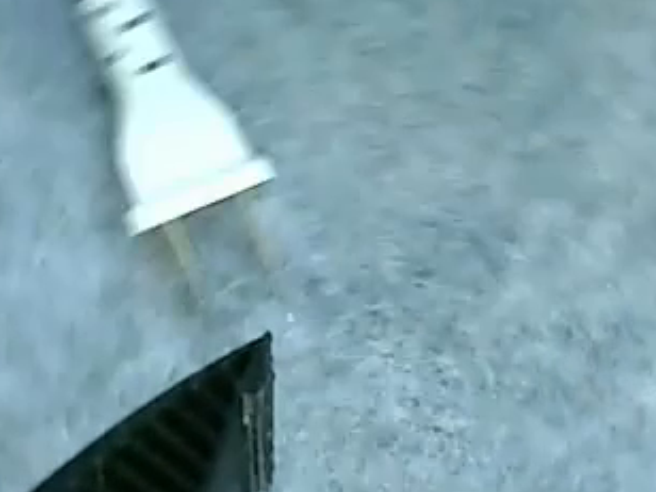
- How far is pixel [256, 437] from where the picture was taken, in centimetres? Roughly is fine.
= 12
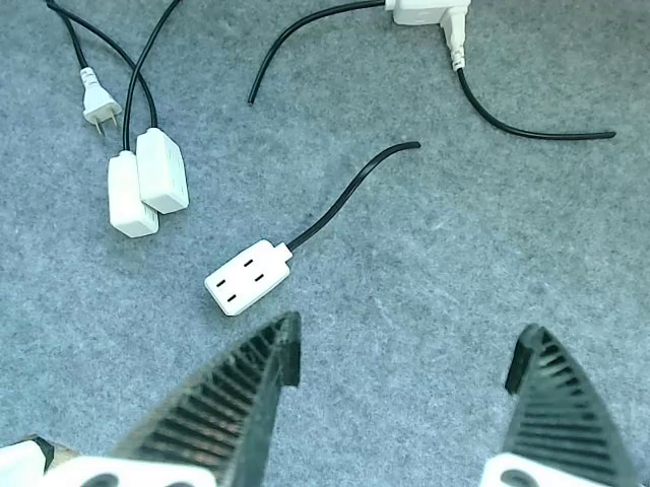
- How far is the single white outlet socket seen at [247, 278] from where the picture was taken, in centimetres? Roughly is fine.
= 29
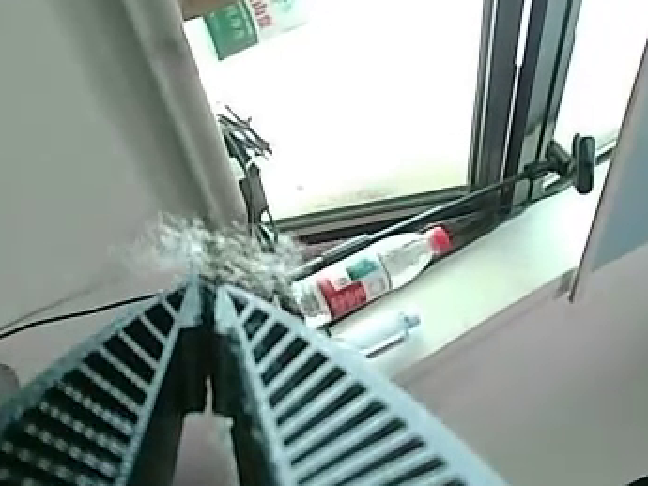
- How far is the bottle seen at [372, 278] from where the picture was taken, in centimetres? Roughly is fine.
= 96
